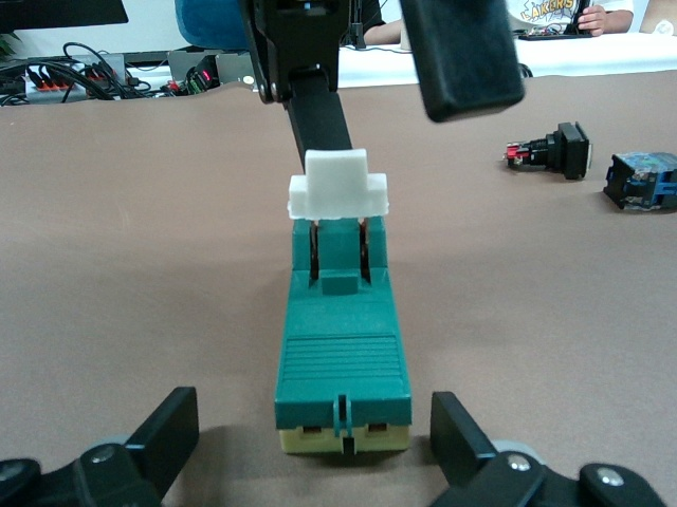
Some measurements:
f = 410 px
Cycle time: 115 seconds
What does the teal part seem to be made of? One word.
Plastic
Estimate the camera's range to the point at x=91, y=418.
Around 6.2 inches.
Is the point at x=341, y=350 further back in the scene than the point at x=477, y=471? Yes or no?
Yes.
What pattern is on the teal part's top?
Parallel horizontal ridges
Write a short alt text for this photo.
A teal and white plastic device lies on a brown work surface between black gripper parts.
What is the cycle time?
115 seconds
